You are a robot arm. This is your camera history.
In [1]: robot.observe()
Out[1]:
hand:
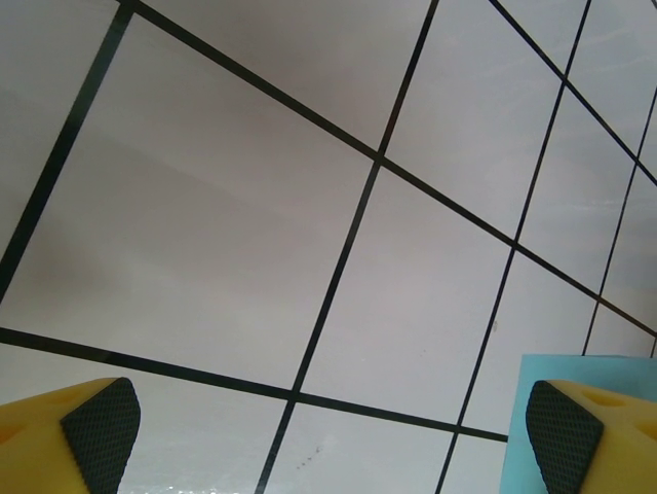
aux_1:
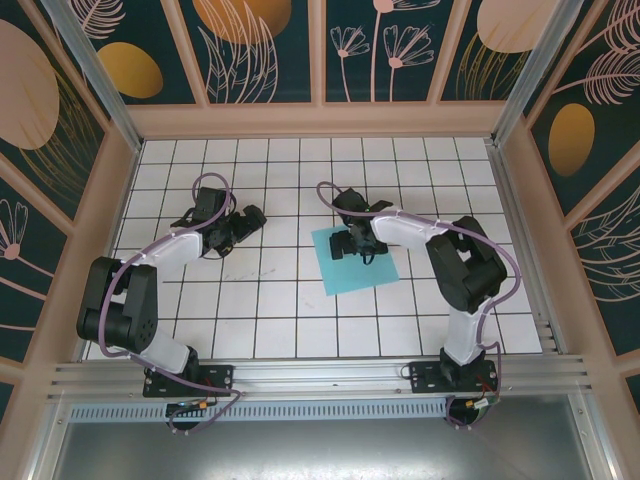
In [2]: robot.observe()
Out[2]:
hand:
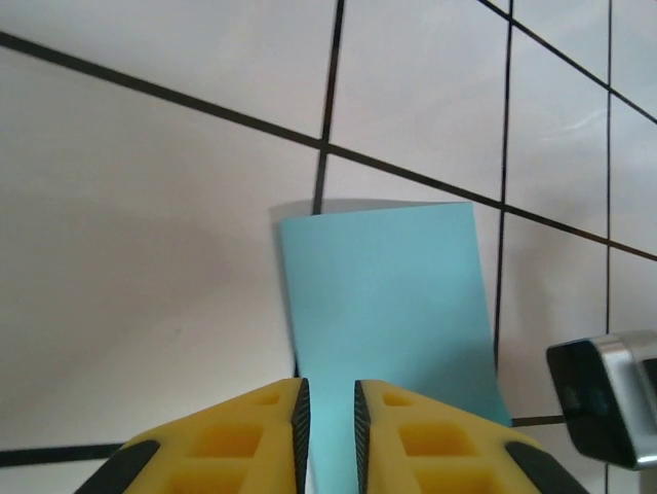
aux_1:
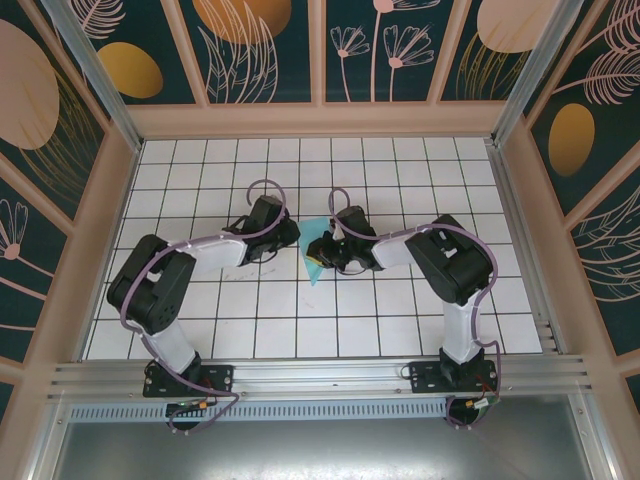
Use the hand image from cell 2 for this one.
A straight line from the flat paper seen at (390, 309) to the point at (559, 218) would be 5.0 in long.
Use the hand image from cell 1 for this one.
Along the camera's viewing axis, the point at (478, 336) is 8.2 in out.
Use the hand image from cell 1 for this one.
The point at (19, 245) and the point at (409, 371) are 6.1 in apart.
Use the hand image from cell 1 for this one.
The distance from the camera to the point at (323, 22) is 5.9 in.
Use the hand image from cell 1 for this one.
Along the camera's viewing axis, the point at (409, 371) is 7.3 in out.
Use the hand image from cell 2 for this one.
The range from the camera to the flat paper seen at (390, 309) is 6.1 in.
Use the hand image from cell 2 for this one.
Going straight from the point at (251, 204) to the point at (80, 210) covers 1.9 in.
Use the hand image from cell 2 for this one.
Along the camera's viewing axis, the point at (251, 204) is 5.1 in out.
